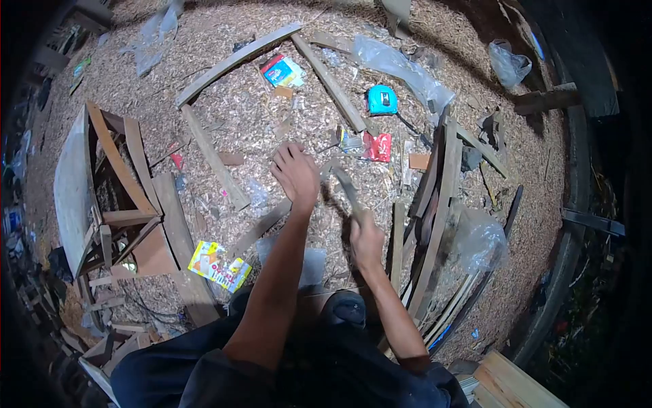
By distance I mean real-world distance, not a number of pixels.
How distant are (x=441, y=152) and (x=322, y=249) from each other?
396 millimetres

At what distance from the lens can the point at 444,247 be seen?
45.3 centimetres

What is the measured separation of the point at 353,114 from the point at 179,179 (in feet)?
1.486

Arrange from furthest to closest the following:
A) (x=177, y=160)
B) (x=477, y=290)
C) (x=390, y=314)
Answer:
(x=477, y=290) → (x=177, y=160) → (x=390, y=314)

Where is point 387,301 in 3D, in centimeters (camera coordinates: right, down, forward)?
(13.1, 19.1, 36.8)

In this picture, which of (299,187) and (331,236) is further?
(331,236)

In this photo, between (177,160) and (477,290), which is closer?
(177,160)

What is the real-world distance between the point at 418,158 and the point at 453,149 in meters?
0.099

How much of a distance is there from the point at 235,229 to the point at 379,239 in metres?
0.325

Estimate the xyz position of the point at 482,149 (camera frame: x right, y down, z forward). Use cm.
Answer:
(50.9, -17.2, 49.8)

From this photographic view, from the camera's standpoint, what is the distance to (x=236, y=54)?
0.373 m

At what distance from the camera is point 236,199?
1.393 feet

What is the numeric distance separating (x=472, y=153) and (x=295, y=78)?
0.517 meters

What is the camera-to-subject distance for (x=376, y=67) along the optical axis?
44.7cm

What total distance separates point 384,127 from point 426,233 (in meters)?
0.276

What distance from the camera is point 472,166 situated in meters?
0.475

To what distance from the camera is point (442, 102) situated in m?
0.476

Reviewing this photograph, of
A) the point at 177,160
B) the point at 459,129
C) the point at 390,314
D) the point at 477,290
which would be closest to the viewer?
the point at 390,314

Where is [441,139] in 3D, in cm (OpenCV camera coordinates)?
(31.8, -17.1, 46.8)

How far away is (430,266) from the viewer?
46.4 centimetres

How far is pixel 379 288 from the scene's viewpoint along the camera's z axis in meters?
0.385

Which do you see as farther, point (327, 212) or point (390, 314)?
point (327, 212)

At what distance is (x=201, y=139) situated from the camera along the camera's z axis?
1.318ft
